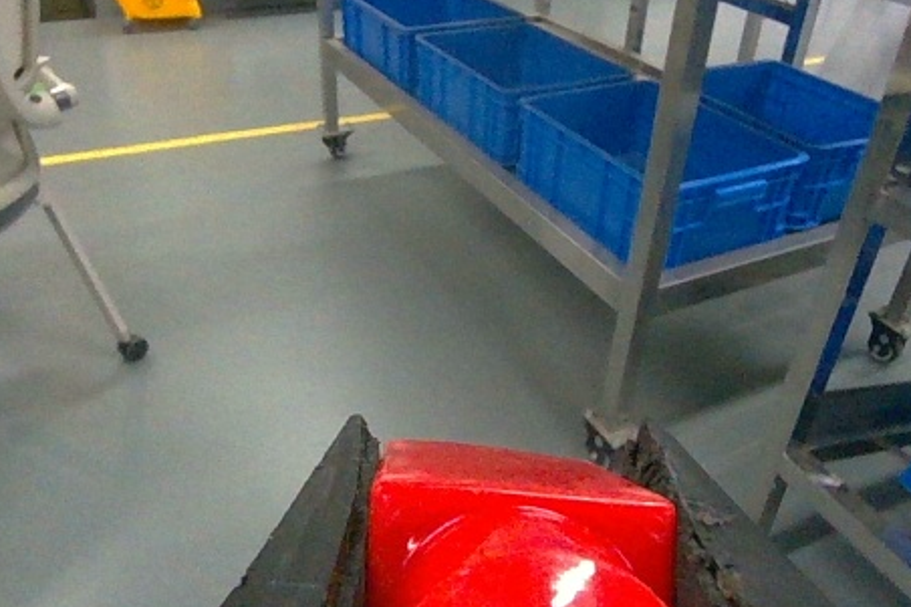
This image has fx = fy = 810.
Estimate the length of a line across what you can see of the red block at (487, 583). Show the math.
Real size ~ 3.1 cm
Edge pixels: (367, 583), (674, 583)
Apparent size = 674 - 367 = 307 px
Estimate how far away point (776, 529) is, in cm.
136.8
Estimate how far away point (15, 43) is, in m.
1.268
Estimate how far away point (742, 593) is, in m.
0.069
